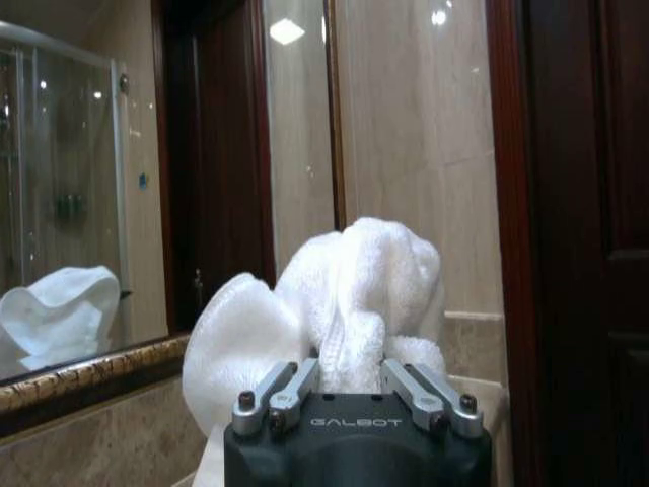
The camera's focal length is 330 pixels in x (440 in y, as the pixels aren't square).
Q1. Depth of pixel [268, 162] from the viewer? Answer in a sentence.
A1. The distance from the camera to pixel [268, 162] is 1.207 metres.

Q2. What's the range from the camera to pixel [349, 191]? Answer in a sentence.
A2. The z-distance from the camera to pixel [349, 191] is 0.998 metres.

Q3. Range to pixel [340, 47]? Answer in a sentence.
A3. In this image, the depth of pixel [340, 47] is roughly 1.031 metres.

